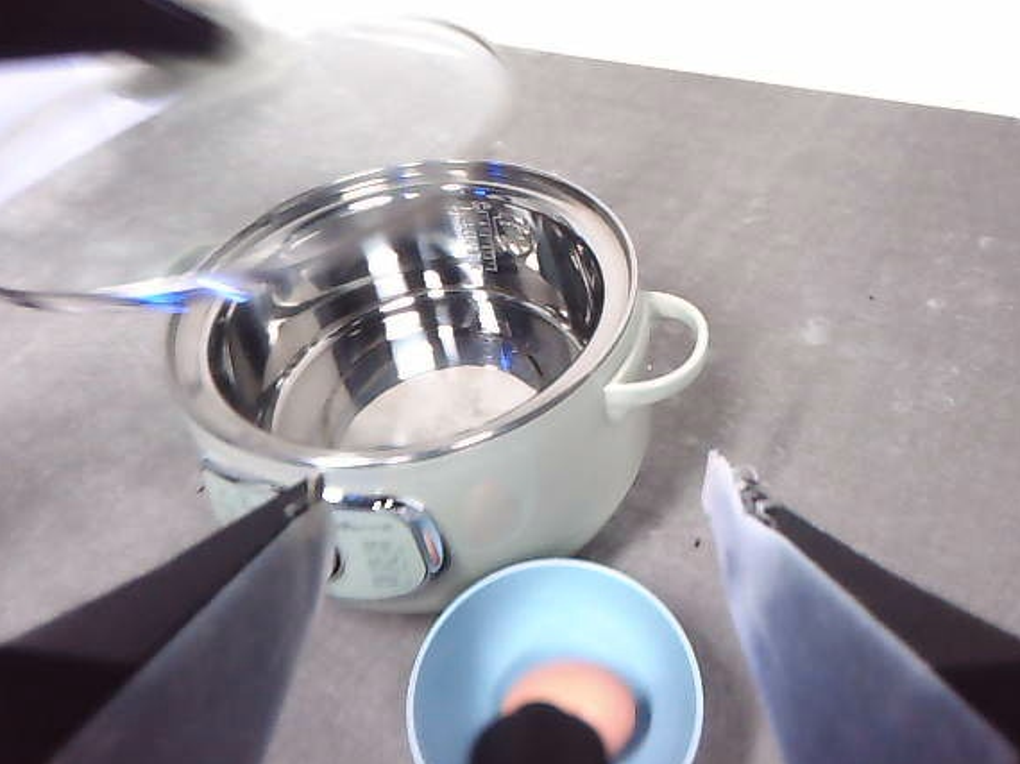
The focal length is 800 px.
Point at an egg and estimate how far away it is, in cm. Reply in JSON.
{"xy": [566, 693], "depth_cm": 34.8}
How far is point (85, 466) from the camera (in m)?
0.520
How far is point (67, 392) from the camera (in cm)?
57.3
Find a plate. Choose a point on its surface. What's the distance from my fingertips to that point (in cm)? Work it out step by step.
Where the fingertips would meet: at (525, 495), depth ≈ 13.4 cm
Plate: at (450, 666), depth ≈ 35.6 cm
Ahead = object depth − fingertip depth = 35.6 − 13.4 = 22.2 cm
Right of the fingertips ≈ -3.3 cm
Down from the fingertips ≈ 11.8 cm
Straight-line distance = √(ahead² + right² + down²) = √(22.2² + (-3.3)² + 11.8²) = 25.4 cm
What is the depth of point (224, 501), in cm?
36.6
